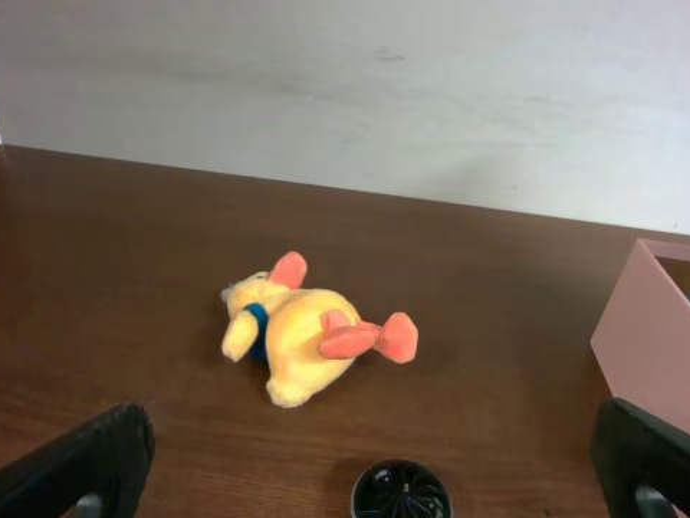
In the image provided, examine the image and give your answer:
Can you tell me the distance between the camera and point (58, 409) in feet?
0.977

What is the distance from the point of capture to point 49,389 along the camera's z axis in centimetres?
31.0

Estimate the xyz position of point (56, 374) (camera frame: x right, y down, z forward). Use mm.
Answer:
(-192, 77, 322)

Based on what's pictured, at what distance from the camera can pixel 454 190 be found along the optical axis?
60.8 cm

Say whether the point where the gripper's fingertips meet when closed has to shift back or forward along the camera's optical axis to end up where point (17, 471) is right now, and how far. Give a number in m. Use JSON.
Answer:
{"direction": "back", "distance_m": 0.027}

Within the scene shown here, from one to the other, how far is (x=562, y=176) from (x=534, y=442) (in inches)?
15.37

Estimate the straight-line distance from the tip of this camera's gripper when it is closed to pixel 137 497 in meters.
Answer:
0.047

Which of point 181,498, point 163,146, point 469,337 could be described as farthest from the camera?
point 163,146

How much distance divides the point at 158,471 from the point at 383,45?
0.471 meters

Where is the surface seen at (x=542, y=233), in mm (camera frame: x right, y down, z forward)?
(243, -31, 558)

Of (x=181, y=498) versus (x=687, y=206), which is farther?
(x=687, y=206)

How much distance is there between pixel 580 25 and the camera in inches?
19.23

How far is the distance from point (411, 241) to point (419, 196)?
0.121 m

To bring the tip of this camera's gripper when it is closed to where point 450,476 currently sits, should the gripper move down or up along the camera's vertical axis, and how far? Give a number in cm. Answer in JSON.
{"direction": "down", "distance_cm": 9.5}

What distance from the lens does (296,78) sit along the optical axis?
563mm

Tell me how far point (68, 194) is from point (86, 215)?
6.2 centimetres

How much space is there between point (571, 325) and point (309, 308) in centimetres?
24.8

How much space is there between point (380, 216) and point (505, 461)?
336 mm

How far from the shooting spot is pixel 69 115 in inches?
24.72

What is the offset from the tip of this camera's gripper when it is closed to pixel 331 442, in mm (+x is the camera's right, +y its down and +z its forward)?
(-13, 79, 194)

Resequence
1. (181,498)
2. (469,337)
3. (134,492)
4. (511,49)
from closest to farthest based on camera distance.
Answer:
(134,492) → (181,498) → (469,337) → (511,49)

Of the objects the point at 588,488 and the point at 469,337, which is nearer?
the point at 588,488

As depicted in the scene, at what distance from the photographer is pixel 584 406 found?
12.83 inches

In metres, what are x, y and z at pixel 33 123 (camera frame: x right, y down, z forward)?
(-0.413, -0.181, 0.641)

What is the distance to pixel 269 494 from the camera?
25.8cm

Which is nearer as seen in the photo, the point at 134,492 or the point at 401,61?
the point at 134,492

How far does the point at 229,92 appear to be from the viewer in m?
0.583
